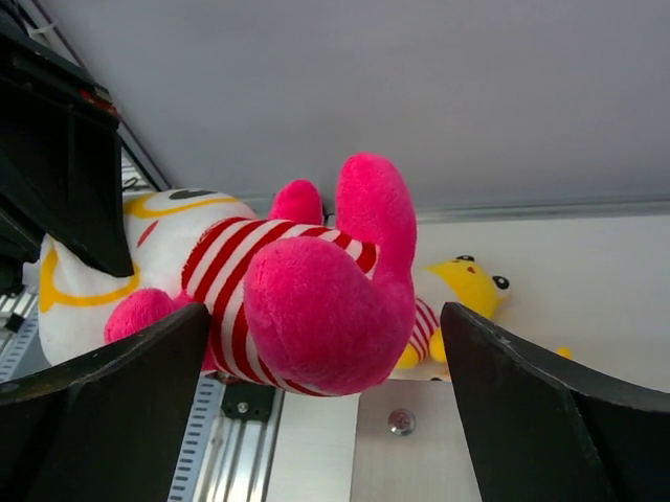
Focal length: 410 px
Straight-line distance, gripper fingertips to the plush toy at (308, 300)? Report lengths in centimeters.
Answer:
3.7cm
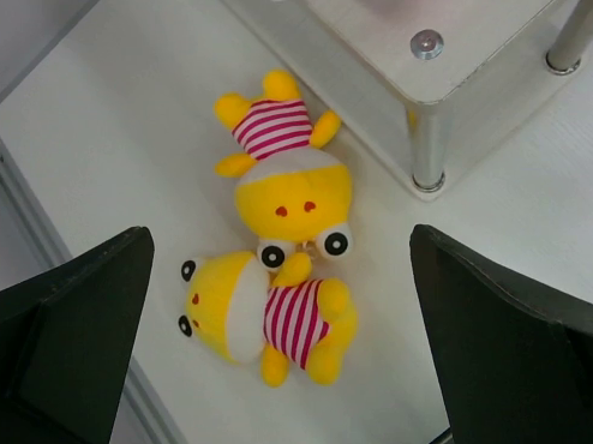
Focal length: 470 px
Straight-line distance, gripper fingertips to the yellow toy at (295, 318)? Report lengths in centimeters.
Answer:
31.8cm
